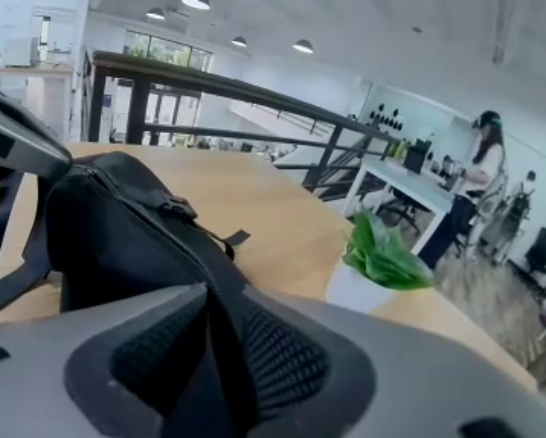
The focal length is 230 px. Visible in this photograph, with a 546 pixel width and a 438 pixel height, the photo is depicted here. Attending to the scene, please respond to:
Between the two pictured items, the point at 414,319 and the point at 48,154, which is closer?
the point at 48,154

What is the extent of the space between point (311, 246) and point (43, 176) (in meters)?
0.487

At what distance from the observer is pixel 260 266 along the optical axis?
41.0cm

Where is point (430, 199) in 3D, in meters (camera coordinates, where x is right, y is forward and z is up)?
(1.267, 1.740, 0.116)

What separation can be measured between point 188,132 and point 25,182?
2.143ft

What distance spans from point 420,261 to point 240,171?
554 millimetres

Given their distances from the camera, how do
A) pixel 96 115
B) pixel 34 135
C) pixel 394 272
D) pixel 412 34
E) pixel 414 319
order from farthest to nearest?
pixel 412 34 → pixel 96 115 → pixel 414 319 → pixel 394 272 → pixel 34 135

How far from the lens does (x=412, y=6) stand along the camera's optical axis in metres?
3.136

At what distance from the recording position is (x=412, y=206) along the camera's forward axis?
3109mm

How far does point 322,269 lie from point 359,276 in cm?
14.4

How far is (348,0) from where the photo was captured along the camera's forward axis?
367.6 cm

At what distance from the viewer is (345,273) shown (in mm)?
354

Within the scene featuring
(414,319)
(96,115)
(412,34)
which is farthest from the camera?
(412,34)

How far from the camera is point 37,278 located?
0.639ft

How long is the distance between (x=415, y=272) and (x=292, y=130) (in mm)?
6311

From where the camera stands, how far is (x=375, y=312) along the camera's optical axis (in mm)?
421

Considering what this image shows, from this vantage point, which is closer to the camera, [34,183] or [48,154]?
[48,154]

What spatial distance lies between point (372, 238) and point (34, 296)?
0.452 meters

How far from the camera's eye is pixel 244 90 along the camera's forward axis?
2.910 ft

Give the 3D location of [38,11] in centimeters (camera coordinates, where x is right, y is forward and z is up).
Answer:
(-409.4, 171.0, 365.2)

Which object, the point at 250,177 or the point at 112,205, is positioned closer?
the point at 112,205

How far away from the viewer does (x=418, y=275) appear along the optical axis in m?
0.311

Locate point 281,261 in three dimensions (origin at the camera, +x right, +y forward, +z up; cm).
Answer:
(1.7, 44.4, -8.1)
